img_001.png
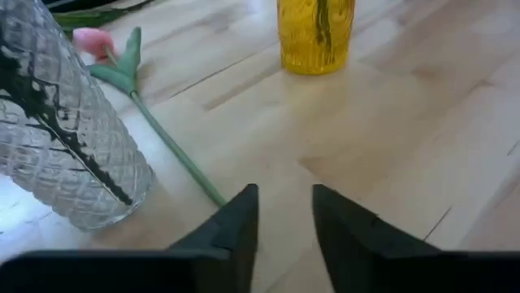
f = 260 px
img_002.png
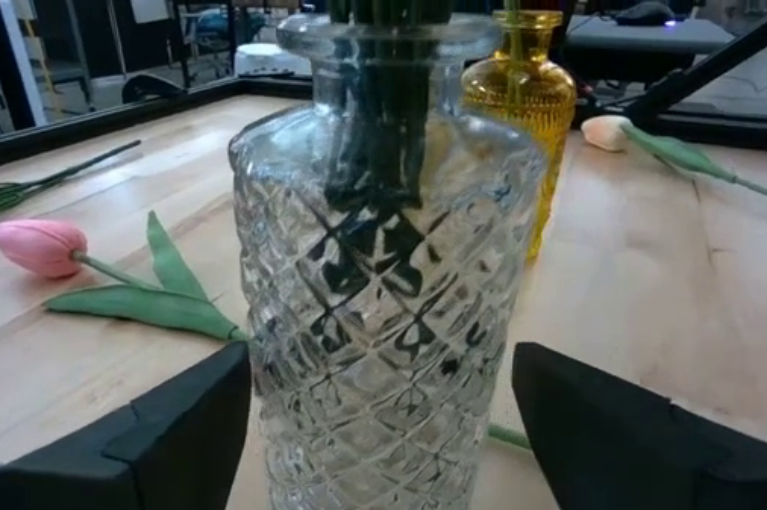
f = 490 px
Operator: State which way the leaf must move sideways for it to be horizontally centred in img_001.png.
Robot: right
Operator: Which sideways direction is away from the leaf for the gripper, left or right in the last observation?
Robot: right
